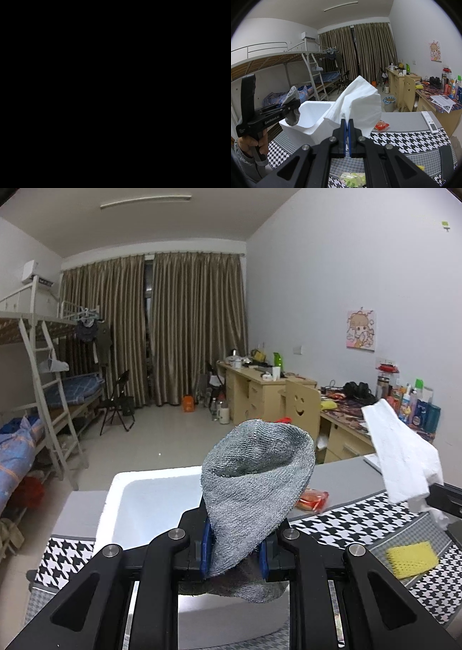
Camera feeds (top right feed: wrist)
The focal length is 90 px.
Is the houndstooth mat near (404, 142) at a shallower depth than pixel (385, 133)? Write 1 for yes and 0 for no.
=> 1
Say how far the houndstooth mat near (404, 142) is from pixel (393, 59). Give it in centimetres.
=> about 362 cm
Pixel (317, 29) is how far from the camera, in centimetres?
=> about 323 cm
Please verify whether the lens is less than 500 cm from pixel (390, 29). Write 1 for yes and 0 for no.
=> 1
